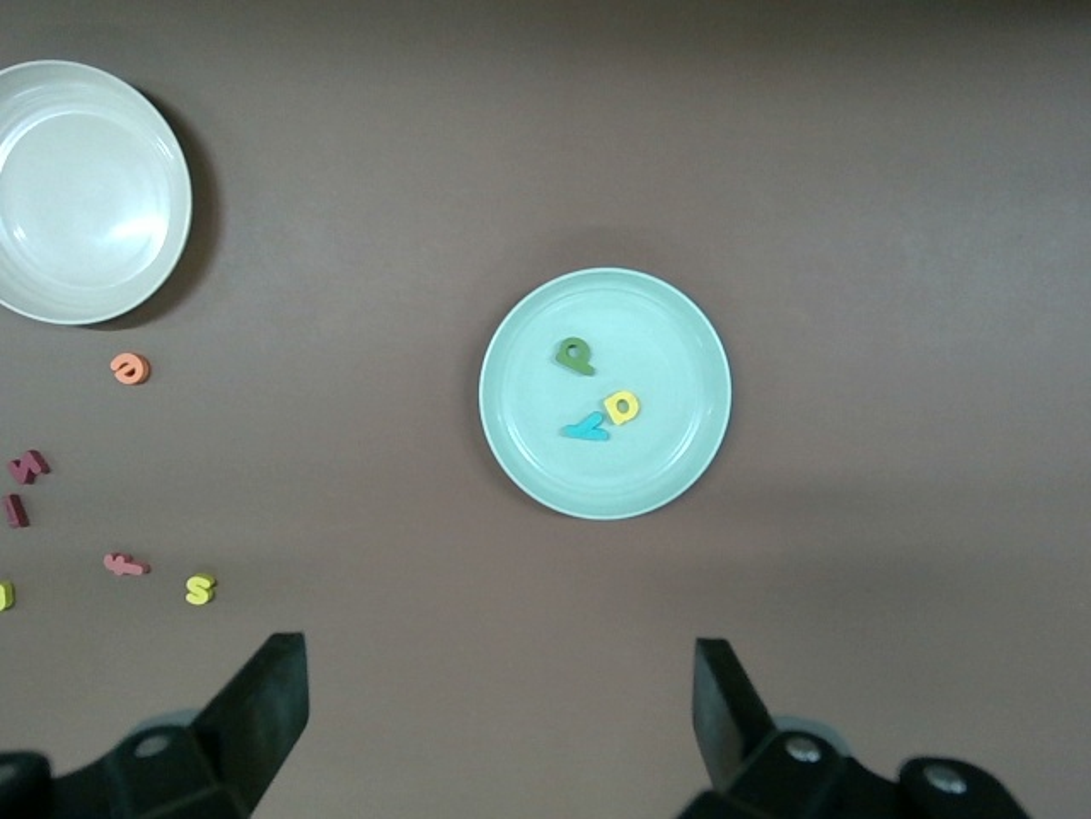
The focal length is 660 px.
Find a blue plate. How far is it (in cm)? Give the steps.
Location: (653, 348)
Endpoints: (492, 450), (717, 338)
Size in the image = √((717 − 492)² + (450 − 338)²) = 251 px
Physical size ≈ 19.8 cm
Depth = focal length × physical size / size in the image = 660 × 19.8 / 251 = 52.1 cm
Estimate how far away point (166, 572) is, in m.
0.564
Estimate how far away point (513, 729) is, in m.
0.576
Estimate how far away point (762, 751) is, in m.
0.106
